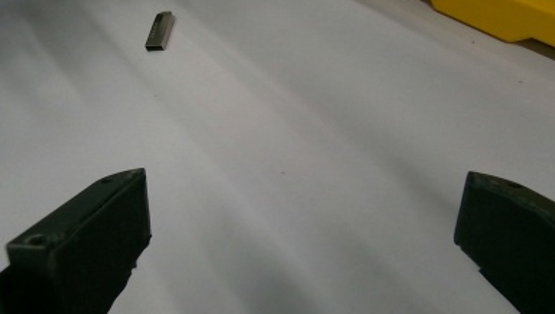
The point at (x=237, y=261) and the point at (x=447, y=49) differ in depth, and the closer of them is the point at (x=237, y=261).
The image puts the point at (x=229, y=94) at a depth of 18.2 cm.
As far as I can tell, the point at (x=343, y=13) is 21.2 cm from the camera.
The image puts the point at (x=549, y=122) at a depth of 15.5 cm.
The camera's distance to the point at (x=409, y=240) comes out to 13.1 cm.
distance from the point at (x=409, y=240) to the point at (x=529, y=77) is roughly 11.8 cm
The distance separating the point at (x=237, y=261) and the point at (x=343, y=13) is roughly 17.3 cm.
